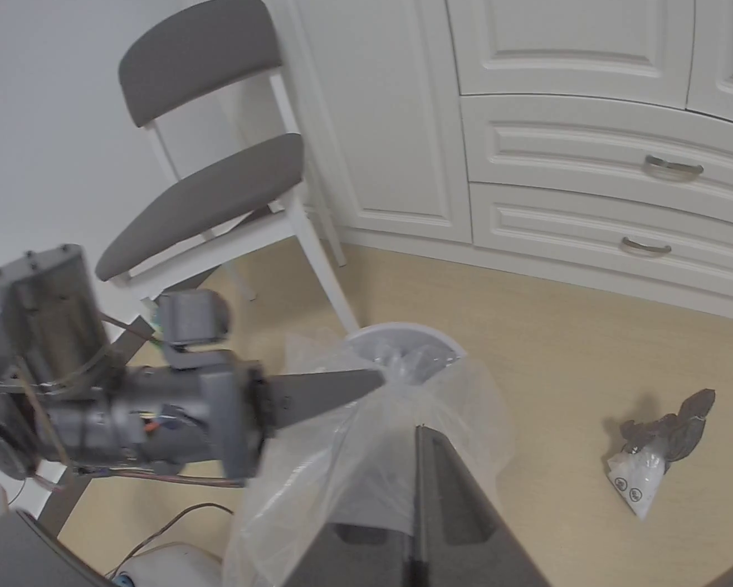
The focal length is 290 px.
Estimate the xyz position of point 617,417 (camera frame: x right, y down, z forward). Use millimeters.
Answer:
(446, 234, 382)

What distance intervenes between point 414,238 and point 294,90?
51.7 centimetres

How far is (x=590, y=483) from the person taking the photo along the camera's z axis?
1.096 ft

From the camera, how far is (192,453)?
128mm

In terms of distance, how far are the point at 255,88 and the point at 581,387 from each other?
1.090 m

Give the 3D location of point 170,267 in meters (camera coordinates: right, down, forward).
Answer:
(-0.312, -0.039, 0.417)

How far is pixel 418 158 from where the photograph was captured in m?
0.609

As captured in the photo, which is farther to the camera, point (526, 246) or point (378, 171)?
point (378, 171)

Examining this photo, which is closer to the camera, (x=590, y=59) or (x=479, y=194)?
(x=590, y=59)

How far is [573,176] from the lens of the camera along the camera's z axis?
43.2 cm

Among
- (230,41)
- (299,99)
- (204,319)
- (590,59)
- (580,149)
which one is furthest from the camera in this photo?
(299,99)

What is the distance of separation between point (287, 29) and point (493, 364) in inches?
34.82

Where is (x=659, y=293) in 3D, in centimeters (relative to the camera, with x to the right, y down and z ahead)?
(67.5, 0.6, 46.8)

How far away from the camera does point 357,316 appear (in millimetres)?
759

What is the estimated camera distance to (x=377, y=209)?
0.801m

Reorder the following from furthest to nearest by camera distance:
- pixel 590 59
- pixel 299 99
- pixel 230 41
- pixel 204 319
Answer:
pixel 299 99, pixel 230 41, pixel 590 59, pixel 204 319

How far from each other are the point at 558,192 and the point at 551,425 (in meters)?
0.448

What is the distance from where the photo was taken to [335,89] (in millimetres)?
586

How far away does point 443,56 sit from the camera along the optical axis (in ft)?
1.365

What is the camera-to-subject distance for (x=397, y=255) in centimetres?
89.4

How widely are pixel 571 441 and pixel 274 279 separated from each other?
0.948 meters

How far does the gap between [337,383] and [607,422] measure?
0.526 meters
